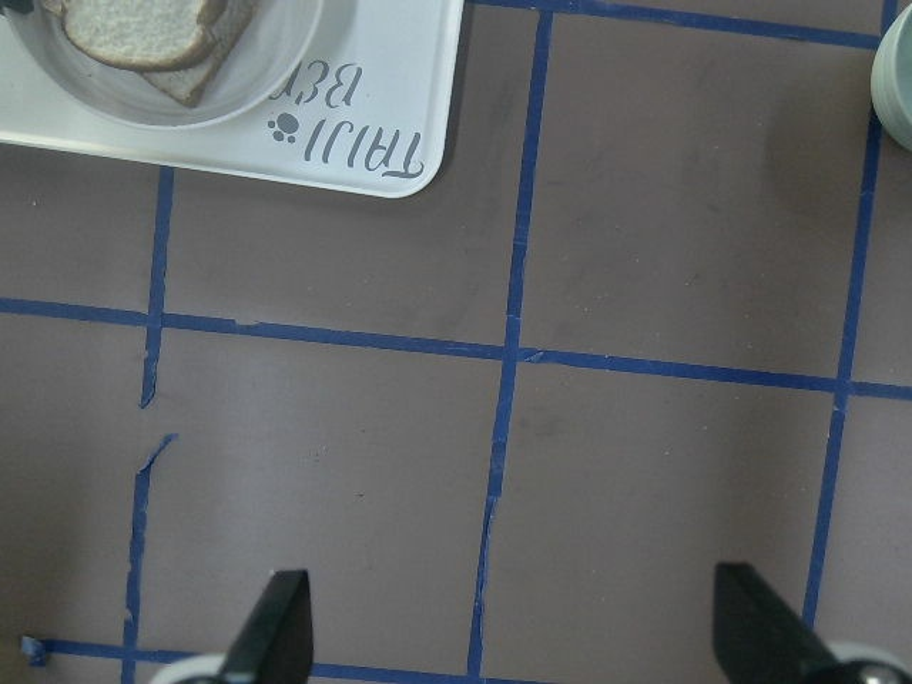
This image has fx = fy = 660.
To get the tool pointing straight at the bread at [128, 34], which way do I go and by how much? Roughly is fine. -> left 22 cm; up 22 cm
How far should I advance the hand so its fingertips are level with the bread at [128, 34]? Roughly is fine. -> 27 cm
